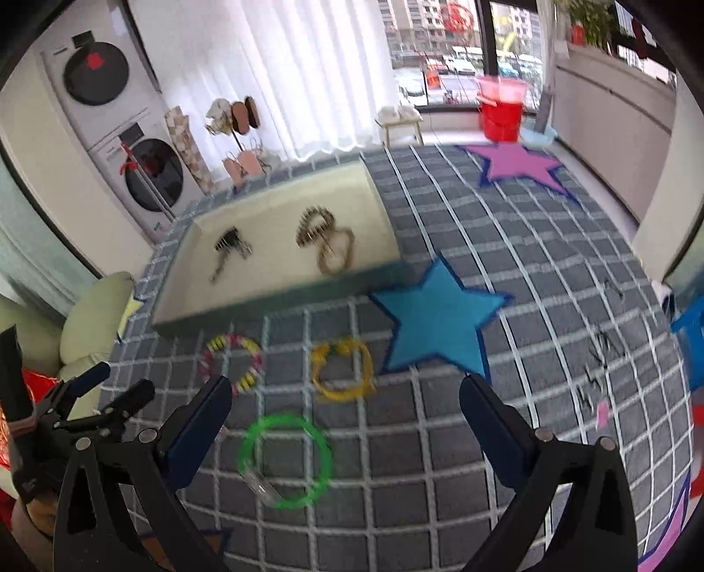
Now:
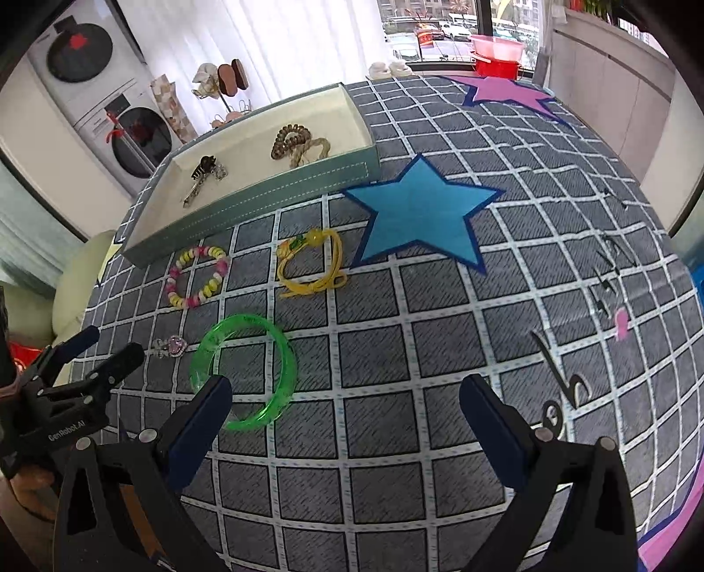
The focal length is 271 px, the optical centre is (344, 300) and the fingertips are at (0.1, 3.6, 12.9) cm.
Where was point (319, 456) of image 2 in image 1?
[351, 526]
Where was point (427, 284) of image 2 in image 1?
[442, 395]
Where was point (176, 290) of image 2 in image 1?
[210, 374]
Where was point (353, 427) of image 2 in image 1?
[379, 507]
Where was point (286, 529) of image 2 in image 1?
out of view
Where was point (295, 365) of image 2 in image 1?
[332, 459]
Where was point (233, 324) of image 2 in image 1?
[274, 421]
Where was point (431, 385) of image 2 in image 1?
[441, 476]
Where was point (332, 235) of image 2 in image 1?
[362, 347]
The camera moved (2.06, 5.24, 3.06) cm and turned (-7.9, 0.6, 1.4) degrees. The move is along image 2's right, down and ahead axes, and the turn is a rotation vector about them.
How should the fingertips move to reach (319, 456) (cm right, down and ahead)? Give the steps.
Same point in image 1: (351, 526)
Lens distortion: too large to triangulate
Depth ≈ 12.9 cm
Right of the camera ≈ -1.4 cm
Down from the camera ≈ 8.5 cm
From the fingertips = (right, down, depth) − fingertips = (-1.4, 8.5, 12.9) − (0.1, 3.6, 12.9) = (-1.5, 4.9, 0.0) cm
Between the fingers? no
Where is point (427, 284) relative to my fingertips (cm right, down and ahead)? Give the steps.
Same point in image 1: (442, 395)
Lens distortion: too large to triangulate
Depth ≈ 16.1 cm
Right of the camera ≈ 5.1 cm
Down from the camera ≈ -1.0 cm
From the fingertips = (right, down, depth) − fingertips = (5.1, -1.0, 16.1) − (0.1, 3.6, 12.9) = (5.0, -4.6, 3.2) cm
Between the fingers? no
